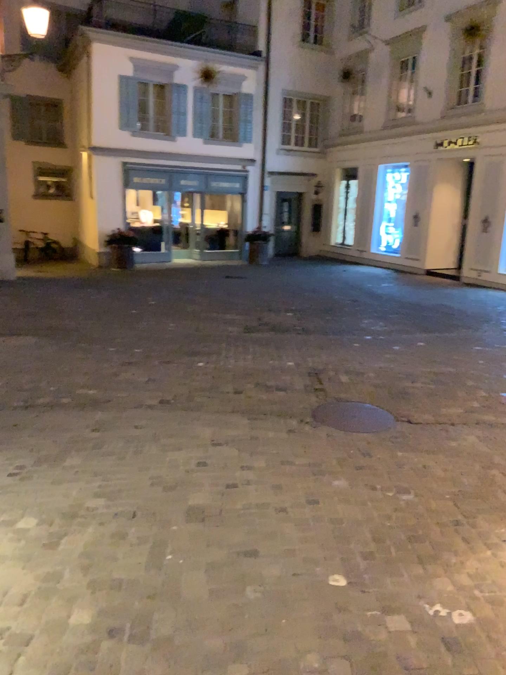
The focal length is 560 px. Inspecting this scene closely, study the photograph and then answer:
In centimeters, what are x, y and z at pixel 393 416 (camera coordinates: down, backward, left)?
(76, -495, -124)

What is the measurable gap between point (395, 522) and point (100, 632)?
172 centimetres

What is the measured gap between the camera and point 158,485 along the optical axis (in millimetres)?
3568

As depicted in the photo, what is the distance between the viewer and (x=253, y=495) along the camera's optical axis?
3.48 m

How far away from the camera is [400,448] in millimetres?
4281

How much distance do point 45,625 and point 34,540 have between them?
0.68 m

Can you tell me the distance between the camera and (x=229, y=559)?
2.81 metres

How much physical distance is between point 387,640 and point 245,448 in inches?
80.6

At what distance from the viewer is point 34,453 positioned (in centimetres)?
397

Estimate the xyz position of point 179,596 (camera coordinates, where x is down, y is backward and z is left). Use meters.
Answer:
(1.19, -2.52, 0.33)

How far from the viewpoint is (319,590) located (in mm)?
2590

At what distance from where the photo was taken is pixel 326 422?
4801mm

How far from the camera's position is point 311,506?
3.37 meters

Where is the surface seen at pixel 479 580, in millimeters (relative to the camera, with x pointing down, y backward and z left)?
(1204, -2697, -1097)

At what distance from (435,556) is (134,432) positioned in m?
2.44

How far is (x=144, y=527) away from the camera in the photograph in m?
3.07
